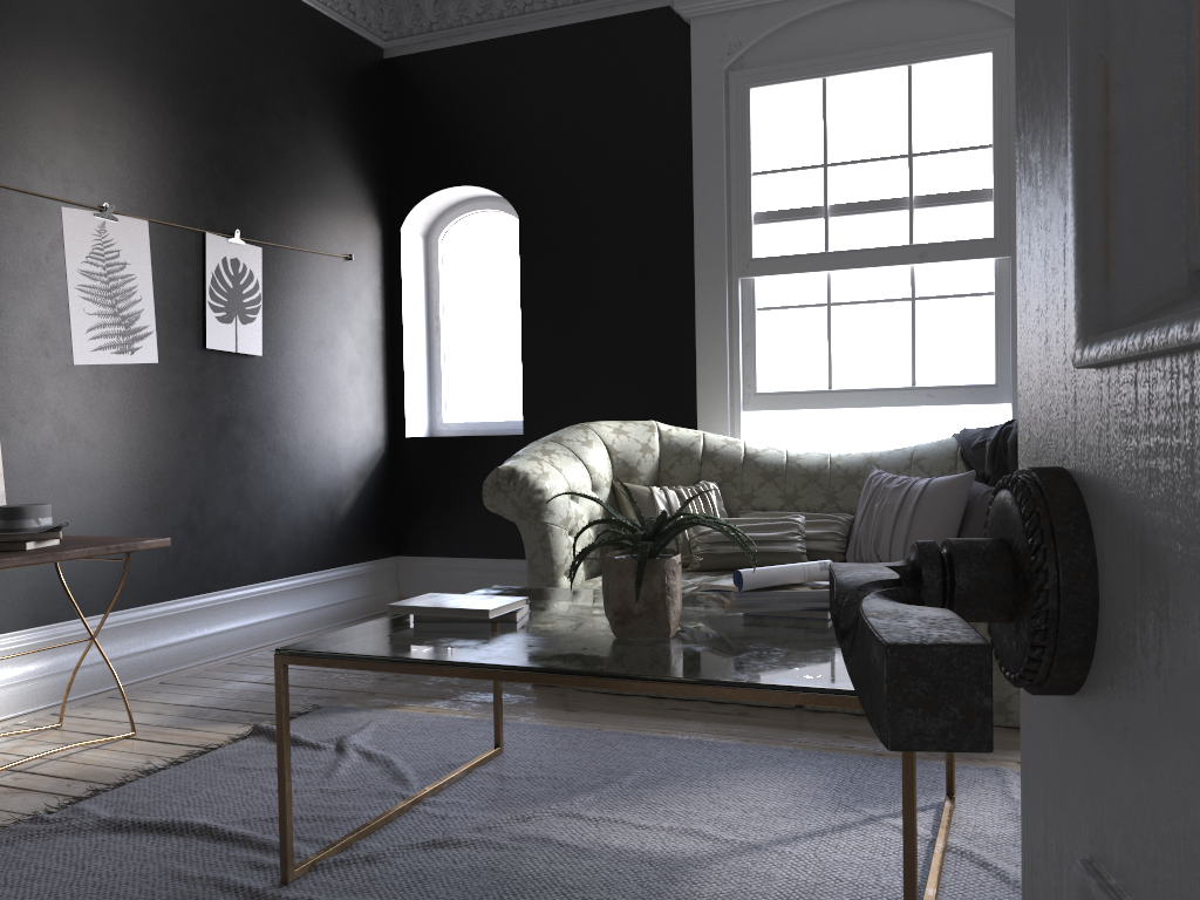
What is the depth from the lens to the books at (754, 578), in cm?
280.3
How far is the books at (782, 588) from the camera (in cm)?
278.1
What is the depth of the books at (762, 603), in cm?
280.3
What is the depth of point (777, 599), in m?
2.793
